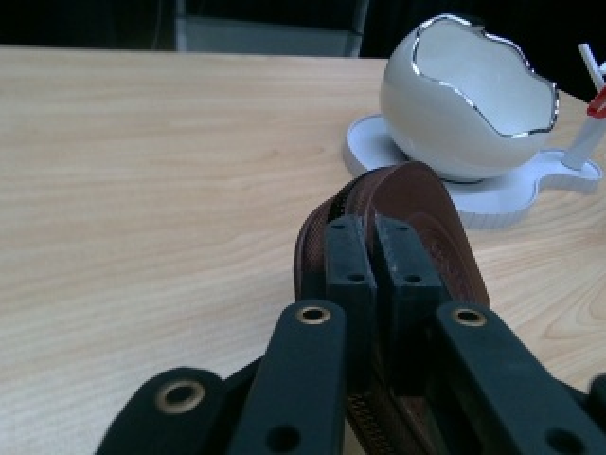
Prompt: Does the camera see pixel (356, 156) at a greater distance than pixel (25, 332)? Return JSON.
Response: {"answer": true}

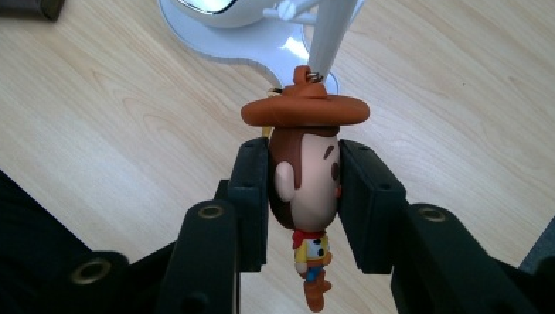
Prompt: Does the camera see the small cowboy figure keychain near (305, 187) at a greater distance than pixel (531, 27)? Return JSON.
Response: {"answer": false}

